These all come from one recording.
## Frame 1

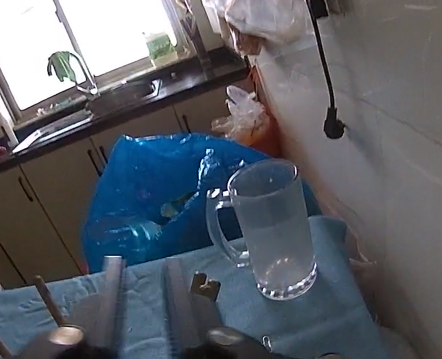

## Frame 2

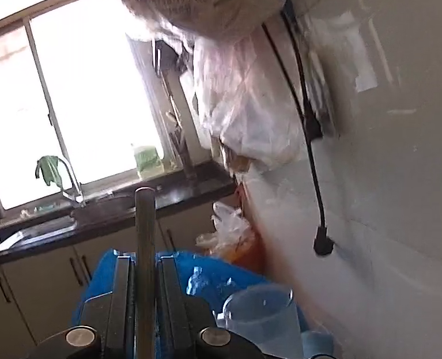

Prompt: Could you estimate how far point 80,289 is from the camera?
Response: 1.36 meters

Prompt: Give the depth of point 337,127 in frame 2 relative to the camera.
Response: 0.47 meters

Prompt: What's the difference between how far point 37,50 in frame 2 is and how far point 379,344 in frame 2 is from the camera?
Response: 1.32 meters

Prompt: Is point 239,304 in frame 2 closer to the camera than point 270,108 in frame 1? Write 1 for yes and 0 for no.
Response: 1

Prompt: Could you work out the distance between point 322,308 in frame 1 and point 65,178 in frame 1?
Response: 1.34 meters

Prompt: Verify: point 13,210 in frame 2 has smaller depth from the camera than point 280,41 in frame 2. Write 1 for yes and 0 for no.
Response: 0

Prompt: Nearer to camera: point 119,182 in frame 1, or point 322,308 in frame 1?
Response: point 322,308 in frame 1

